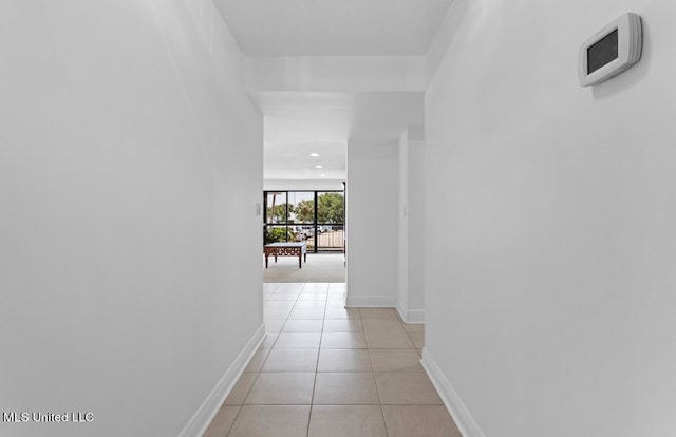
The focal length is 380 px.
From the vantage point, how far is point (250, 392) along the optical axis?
97.6 inches

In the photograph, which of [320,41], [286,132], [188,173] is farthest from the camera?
[286,132]

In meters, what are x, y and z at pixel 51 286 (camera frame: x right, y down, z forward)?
(-0.77, 0.18, 1.02)

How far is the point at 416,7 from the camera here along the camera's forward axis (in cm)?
235

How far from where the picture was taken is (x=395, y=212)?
190 inches

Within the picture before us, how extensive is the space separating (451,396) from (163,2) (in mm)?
2492

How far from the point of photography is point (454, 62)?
87.0 inches

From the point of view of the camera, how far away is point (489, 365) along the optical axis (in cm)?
170

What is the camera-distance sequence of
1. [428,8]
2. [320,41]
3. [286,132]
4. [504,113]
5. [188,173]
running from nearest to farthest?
[504,113], [188,173], [428,8], [320,41], [286,132]

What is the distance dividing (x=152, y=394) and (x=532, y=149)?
1720 mm

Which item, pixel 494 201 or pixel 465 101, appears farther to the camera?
pixel 465 101

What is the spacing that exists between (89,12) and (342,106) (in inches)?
94.1

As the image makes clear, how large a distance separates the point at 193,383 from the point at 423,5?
8.20ft

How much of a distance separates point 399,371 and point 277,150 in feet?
17.1

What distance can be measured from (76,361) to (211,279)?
3.67ft

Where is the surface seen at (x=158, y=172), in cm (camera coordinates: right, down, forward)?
(-74, -19, 159)

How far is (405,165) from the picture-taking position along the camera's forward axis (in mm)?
4270

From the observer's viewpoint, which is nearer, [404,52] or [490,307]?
[490,307]

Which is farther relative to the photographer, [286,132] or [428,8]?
[286,132]

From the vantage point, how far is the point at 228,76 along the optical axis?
2.57m

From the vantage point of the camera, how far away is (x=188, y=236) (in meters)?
1.91

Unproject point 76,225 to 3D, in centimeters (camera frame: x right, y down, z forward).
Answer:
(-76, 2, 111)

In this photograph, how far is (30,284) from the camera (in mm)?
957
